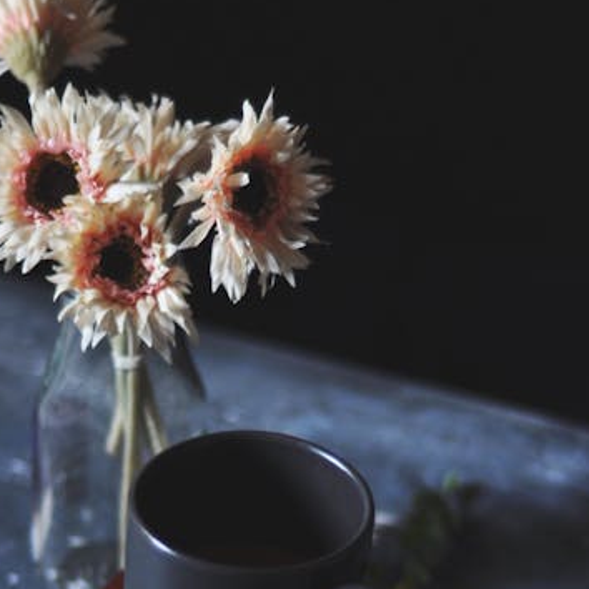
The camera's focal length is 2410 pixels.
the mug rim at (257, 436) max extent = 3.2 in.
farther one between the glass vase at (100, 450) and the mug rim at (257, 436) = The glass vase.
